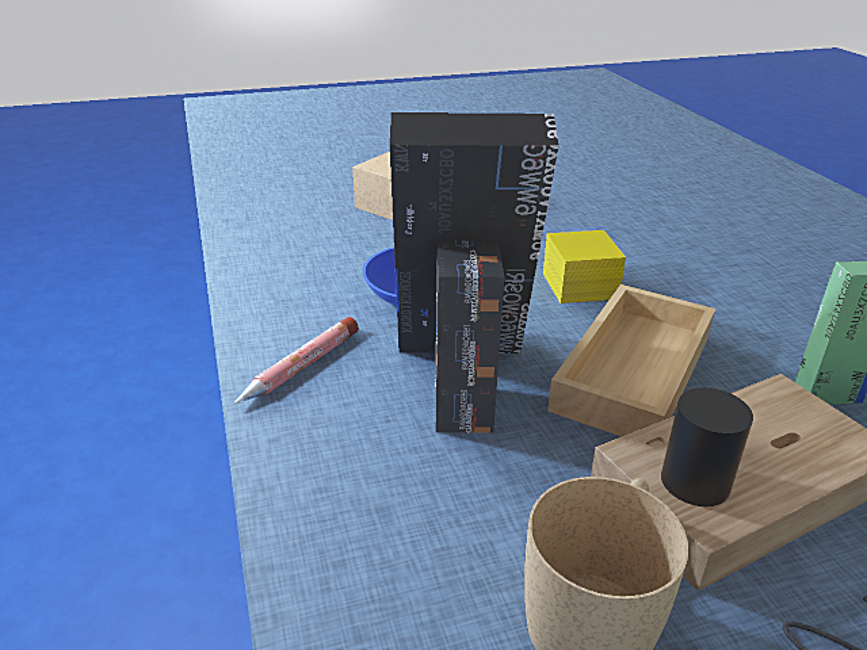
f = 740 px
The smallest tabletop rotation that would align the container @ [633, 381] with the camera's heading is 29 deg.
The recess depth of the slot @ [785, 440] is 11 millimeters.
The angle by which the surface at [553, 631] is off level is 86 deg.
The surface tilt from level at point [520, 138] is 21 deg.
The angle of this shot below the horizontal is 33 deg.
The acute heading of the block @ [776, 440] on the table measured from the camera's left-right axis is 28 deg.
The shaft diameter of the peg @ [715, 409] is 44 millimeters.
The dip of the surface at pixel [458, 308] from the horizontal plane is 90 deg.
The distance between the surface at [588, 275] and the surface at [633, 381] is 144 millimeters.
